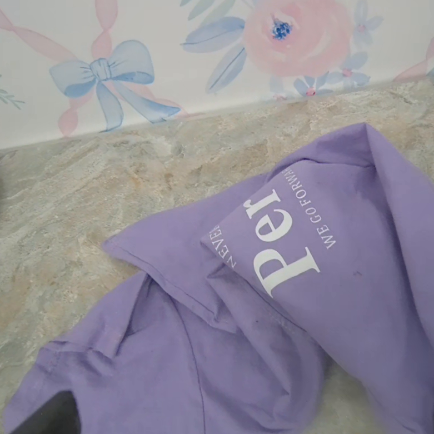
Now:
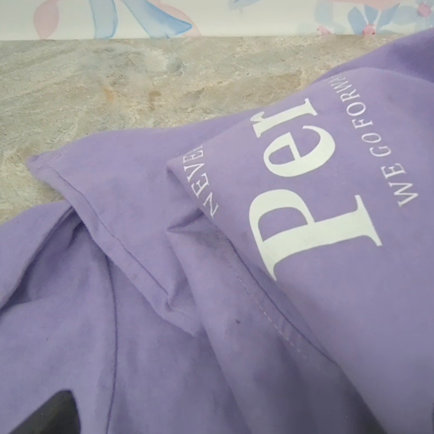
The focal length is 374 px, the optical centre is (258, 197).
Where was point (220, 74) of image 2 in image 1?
[211, 151]
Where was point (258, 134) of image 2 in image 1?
[250, 216]
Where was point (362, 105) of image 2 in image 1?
[303, 191]
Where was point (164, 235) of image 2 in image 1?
[205, 280]
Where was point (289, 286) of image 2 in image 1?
[280, 299]
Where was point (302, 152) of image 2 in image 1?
[275, 226]
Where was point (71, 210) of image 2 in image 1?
[147, 275]
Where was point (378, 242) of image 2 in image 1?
[318, 270]
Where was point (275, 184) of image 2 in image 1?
[264, 246]
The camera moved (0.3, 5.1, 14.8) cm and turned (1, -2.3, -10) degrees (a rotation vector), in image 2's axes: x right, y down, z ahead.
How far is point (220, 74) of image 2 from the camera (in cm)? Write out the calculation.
Match in image 1: (211, 151)
Lens distortion: small, but non-square pixels can throw off triangulation
Depth ≈ 34.7 cm
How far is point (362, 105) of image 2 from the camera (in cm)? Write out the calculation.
Match in image 1: (303, 191)
Lens distortion: small, but non-square pixels can throw off triangulation
Depth ≈ 18.2 cm
